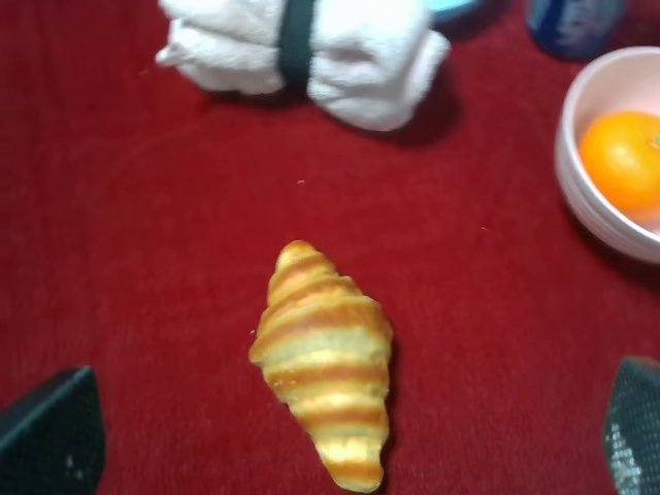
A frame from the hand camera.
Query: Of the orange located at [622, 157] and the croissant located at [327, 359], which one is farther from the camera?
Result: the orange
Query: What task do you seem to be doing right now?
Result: Reaching to pick up the croissant
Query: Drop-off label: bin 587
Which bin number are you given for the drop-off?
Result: Bin 587
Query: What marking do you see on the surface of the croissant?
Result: Golden-brown stripes along its ridges
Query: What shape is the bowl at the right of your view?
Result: It is round, with a circular rim.
